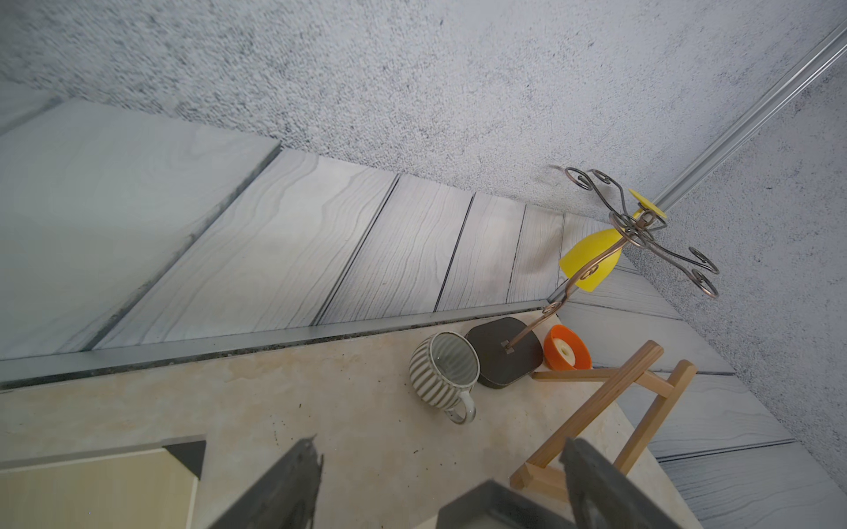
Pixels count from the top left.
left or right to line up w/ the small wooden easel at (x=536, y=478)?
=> right
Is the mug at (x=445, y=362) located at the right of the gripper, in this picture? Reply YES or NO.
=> YES
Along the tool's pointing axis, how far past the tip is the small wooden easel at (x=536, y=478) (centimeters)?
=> 17.6
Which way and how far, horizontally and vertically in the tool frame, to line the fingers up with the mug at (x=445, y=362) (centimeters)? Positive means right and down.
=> 1.8, 21.3
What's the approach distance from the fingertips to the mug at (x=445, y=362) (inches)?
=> 10.9
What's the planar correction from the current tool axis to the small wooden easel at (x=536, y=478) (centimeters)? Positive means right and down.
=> 13.6, 30.8
